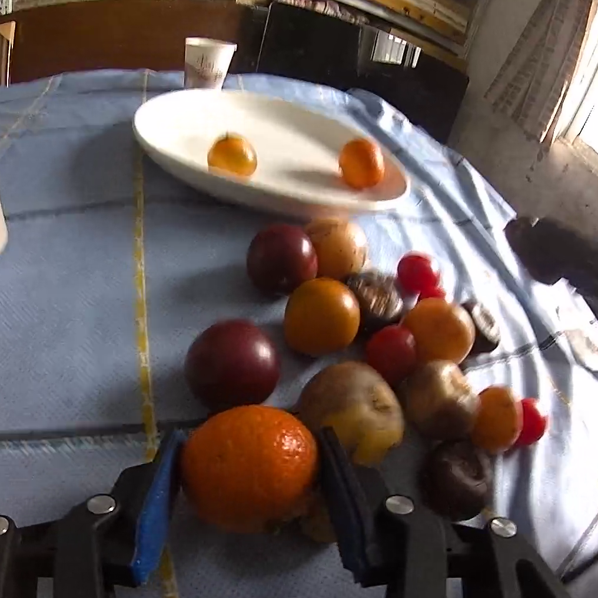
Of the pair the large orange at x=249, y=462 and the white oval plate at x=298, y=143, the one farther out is the white oval plate.
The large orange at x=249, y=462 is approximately 4.1 cm in width.
